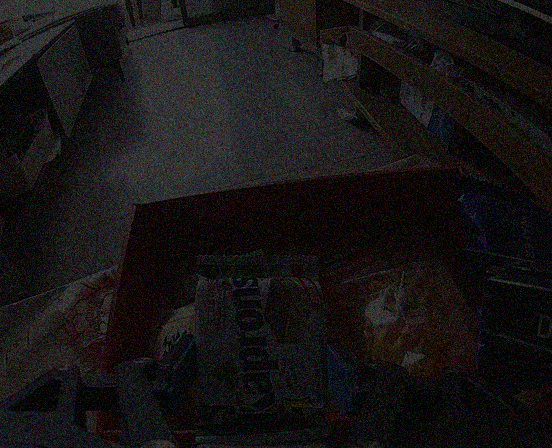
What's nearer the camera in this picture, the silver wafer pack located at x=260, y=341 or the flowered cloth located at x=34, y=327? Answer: The silver wafer pack
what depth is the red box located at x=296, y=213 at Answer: ~28.2 centimeters
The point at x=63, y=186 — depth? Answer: ~87.0 centimeters
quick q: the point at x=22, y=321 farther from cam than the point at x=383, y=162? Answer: No
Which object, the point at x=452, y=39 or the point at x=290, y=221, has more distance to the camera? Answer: The point at x=452, y=39
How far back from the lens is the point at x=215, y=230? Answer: ~28.3 centimeters
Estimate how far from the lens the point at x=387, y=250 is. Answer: ~29.3 centimeters
